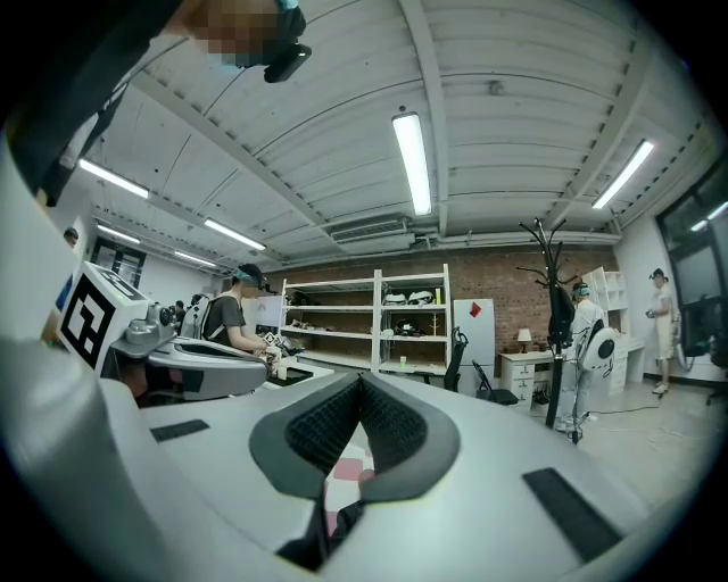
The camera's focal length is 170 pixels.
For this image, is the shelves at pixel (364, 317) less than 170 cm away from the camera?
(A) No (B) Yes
(A) No
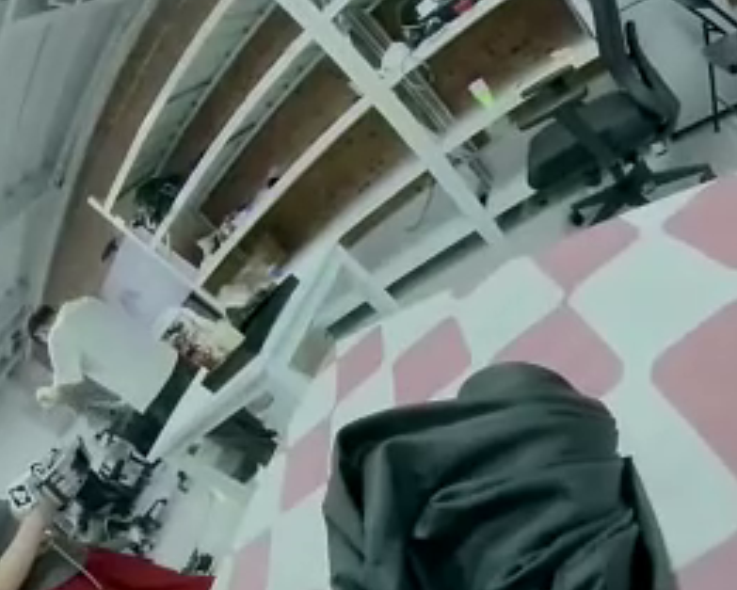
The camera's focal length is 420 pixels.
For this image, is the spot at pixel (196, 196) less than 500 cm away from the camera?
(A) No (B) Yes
(B) Yes
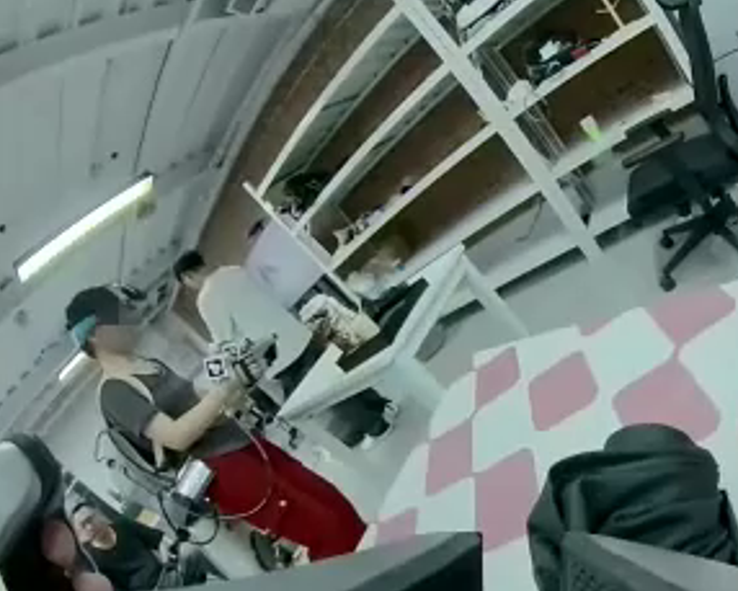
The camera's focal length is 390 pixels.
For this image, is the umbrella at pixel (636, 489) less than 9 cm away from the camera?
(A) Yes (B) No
(B) No
